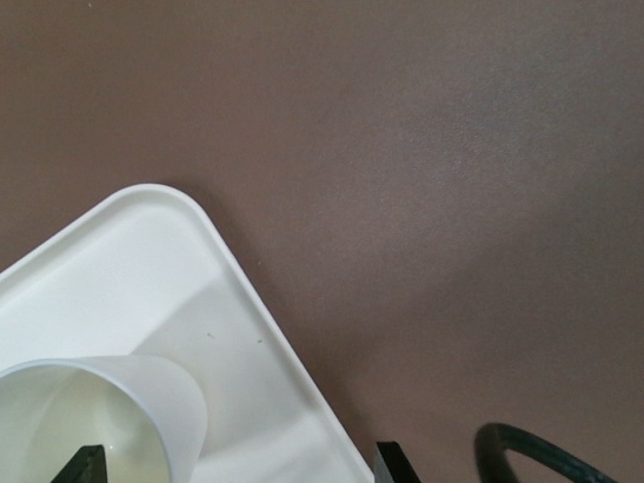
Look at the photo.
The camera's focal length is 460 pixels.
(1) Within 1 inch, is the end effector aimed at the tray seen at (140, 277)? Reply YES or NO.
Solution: NO
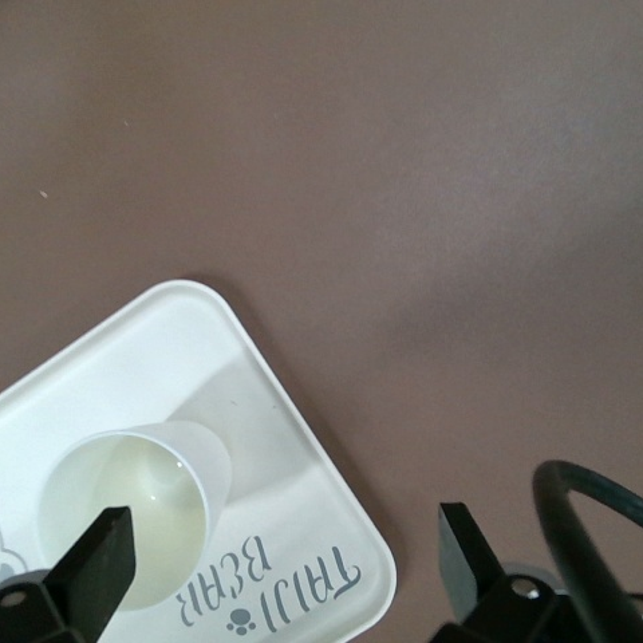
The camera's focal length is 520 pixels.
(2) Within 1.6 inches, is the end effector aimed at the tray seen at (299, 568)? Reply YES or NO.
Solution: NO
